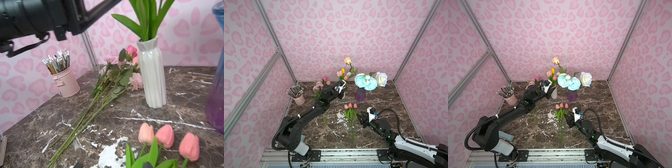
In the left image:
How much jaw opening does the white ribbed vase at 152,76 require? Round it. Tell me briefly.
The span of the white ribbed vase at 152,76 from edge to edge is 6 cm.
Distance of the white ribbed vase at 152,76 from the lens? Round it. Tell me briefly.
The range from the camera to the white ribbed vase at 152,76 is 35 cm.
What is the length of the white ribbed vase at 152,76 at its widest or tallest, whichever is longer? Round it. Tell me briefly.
Along its longest axis, the white ribbed vase at 152,76 measures 18 cm.
